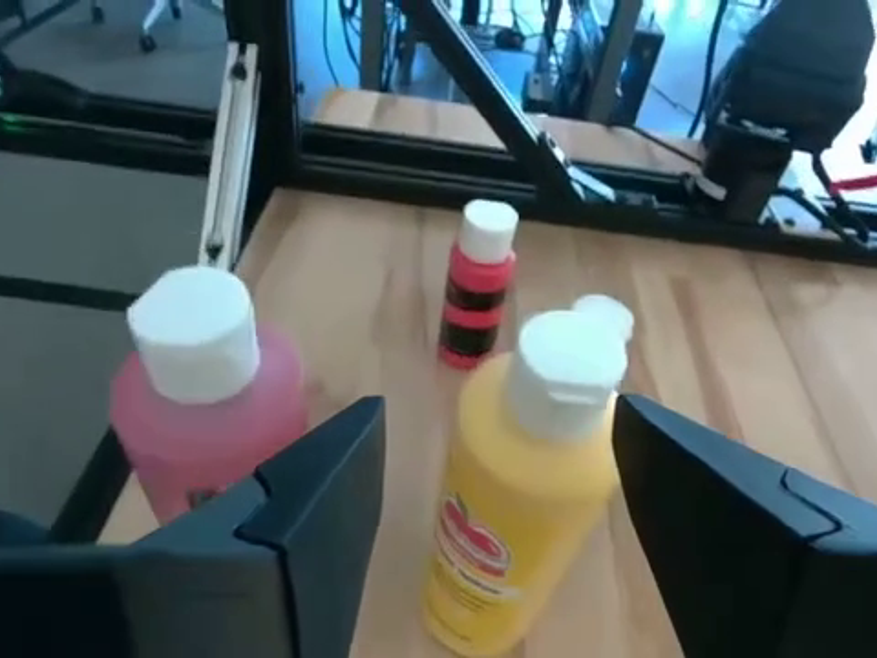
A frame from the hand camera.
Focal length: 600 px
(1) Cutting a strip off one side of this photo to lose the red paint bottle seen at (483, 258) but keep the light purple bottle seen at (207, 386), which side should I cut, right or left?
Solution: Right
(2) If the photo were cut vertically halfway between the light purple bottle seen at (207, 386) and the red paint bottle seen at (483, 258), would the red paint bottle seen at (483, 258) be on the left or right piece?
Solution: Right
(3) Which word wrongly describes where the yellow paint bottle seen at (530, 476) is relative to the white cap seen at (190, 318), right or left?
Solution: Left
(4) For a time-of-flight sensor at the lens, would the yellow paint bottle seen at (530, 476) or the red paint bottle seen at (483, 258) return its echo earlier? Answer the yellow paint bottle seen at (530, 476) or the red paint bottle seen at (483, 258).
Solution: The yellow paint bottle
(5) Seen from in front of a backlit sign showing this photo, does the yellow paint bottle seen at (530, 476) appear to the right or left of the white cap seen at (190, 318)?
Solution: Right
